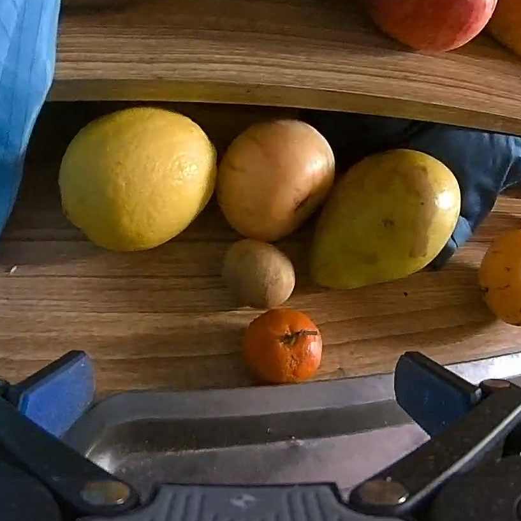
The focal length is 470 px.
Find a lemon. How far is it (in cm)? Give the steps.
Location: (138, 171)
Edge pixels: (82, 230), (191, 120)
Size in pixels = sqrt((191 - 82)^2 + (230 - 120)^2) = 155 px
Physical size: about 5.7 cm
Distance from the camera = focal length * physical size / size in pixels = 470 * 5.7 / 155 = 17.3 cm
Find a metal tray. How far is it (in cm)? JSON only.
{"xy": [337, 433], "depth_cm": 16.9}
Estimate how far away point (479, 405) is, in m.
0.083
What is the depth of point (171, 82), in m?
0.156
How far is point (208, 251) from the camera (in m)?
0.198
